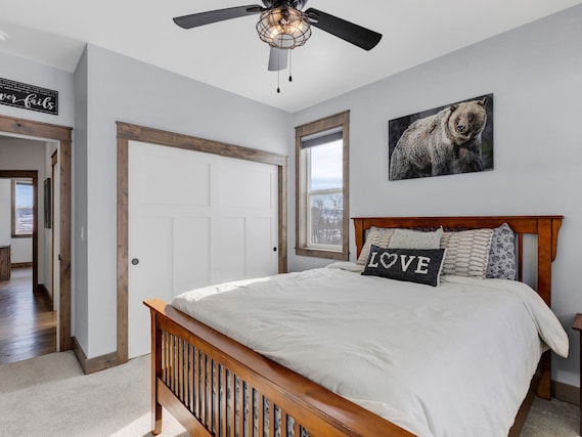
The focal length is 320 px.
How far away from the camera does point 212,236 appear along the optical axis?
11.4 feet

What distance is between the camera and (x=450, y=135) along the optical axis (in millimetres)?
2706

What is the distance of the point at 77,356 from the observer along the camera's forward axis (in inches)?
116

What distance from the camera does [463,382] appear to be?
1019 mm

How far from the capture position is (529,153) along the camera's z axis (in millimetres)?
2295

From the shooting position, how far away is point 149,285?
3057 mm

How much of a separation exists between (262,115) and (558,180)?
2.99 meters

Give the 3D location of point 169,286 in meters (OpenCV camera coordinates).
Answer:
(-1.17, 0.65, 3.18)

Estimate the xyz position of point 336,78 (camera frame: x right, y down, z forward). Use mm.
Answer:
(457, -1409, 3243)

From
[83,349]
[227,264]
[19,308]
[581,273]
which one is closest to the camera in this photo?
[581,273]

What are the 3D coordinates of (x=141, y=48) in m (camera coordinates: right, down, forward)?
(-1.25, -1.42, 2.77)

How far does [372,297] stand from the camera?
1.82 metres

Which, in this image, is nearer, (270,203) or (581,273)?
(581,273)

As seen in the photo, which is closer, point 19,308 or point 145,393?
point 145,393

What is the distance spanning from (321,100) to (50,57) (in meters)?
2.62

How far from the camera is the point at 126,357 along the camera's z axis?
286cm

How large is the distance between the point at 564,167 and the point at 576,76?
0.61 m

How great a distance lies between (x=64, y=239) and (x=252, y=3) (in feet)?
8.67

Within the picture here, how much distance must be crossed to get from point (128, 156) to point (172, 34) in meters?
1.08

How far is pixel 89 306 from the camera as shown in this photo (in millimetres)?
2692

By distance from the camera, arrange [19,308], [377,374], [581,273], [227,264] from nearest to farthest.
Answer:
[377,374] < [581,273] < [227,264] < [19,308]

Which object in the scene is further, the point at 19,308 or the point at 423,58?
the point at 19,308

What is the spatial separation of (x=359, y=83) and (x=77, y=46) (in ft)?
8.33
